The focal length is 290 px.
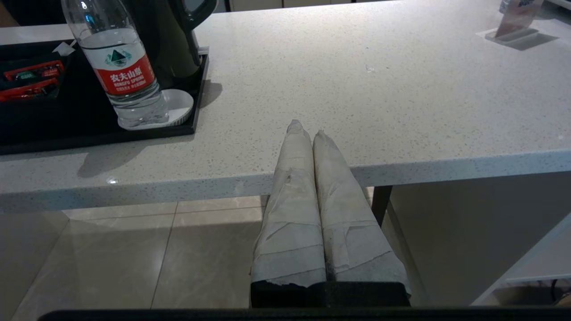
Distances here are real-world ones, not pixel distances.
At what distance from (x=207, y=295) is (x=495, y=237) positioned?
933mm

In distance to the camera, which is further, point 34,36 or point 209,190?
point 34,36

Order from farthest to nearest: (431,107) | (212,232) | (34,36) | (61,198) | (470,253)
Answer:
(212,232), (470,253), (34,36), (431,107), (61,198)

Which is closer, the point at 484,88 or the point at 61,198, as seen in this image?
the point at 61,198

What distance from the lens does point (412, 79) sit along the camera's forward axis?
46.8 cm

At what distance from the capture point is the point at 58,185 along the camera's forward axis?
1.075 ft

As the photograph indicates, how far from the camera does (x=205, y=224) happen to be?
49.73 inches

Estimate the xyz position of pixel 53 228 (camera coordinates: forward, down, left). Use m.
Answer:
(1.237, 0.294, 1.009)

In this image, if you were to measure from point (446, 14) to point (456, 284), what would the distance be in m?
0.735

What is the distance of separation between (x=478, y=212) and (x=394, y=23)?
1.608ft

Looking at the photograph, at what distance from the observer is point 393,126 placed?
388mm

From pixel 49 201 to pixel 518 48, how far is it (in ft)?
2.525

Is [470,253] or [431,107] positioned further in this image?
[470,253]

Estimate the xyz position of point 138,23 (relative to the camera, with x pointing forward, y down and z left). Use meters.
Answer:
(0.384, -0.181, 0.199)

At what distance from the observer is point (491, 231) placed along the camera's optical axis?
0.662 metres

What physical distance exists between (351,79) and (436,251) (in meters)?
0.728

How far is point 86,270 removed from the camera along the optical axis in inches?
45.07

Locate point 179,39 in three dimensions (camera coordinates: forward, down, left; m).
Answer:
(0.423, -0.177, 0.158)

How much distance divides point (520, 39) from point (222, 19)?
62.6 centimetres

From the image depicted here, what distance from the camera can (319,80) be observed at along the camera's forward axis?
475 millimetres

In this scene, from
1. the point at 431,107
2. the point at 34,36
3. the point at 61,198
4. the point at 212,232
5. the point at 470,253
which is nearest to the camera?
the point at 61,198

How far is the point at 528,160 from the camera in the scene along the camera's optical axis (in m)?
0.356

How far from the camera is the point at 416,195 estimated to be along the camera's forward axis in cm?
100.7
